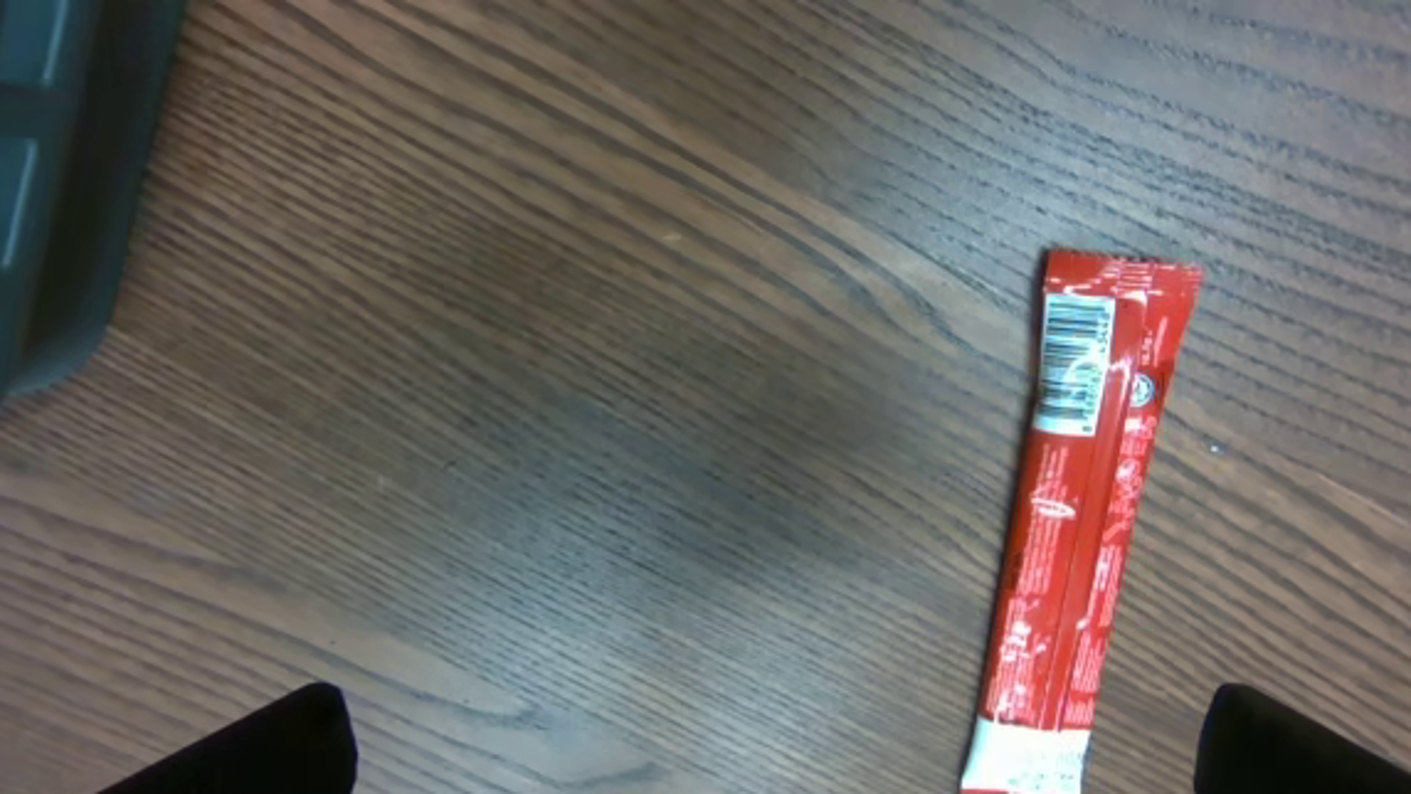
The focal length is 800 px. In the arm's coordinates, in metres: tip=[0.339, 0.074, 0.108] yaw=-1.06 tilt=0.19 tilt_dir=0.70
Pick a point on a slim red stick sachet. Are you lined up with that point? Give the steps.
Slim red stick sachet: pixel (1118, 299)
Where the gripper would land: (777, 454)
Offset right in the picture ~ 0.079 m
Offset up in the picture ~ 0.041 m
Picture right, in the arm's axes = (cos(yaw), sin(yaw)) = (cos(-1.06), sin(-1.06)) = (0.489, -0.872)
Picture up, in the arm's axes = (-sin(yaw), cos(yaw)) = (0.872, 0.489)
Move = offset right * picture right + offset up * picture up = 0.079 * (0.489, -0.872) + 0.041 * (0.872, 0.489) = (0.074, -0.049) m
Target = tip + move = (0.339, 0.074) + (0.074, -0.049) = (0.413, 0.025) m
Distance to move = sqrt(0.074**2 + (-0.049)**2) = 0.089 m
Lined up (within 0.02 m)? 0.089 >= 0.02, so no
